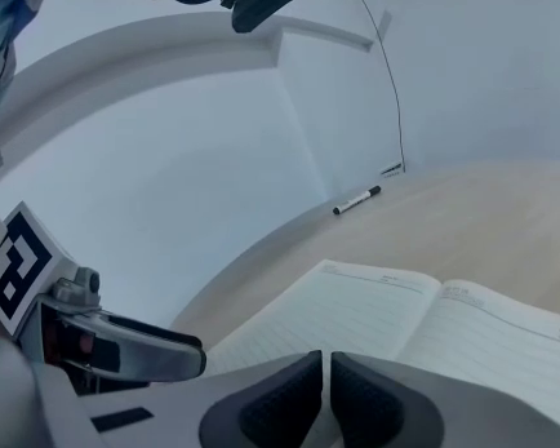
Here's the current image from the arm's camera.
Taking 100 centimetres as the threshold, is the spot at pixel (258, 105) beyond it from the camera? no
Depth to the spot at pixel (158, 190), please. 61.6 centimetres
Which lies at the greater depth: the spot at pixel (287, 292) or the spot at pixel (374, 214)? the spot at pixel (374, 214)
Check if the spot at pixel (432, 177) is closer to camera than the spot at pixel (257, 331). no
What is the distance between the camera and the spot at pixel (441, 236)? 17.4 centimetres
